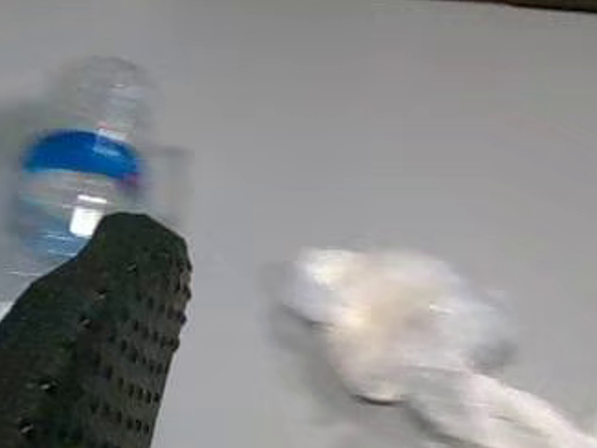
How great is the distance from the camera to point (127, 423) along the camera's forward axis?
0.08 metres

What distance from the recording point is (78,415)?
2.74 inches

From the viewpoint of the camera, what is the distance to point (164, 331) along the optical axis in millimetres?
95

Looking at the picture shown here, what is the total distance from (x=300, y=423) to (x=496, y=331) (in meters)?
0.09

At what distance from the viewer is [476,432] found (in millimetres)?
255

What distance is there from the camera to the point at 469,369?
272 mm

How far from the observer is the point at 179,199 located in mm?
392

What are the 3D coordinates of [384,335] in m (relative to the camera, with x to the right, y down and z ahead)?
(0.033, 0.042, 0.279)

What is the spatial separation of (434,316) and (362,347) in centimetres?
3.0

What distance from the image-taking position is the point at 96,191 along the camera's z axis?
0.973 ft

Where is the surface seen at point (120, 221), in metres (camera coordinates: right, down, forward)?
(-0.023, 0.000, 0.098)

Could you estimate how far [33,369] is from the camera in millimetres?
67

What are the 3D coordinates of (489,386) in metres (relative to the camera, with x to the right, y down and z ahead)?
(0.069, 0.059, 0.265)

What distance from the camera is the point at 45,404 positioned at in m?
0.06
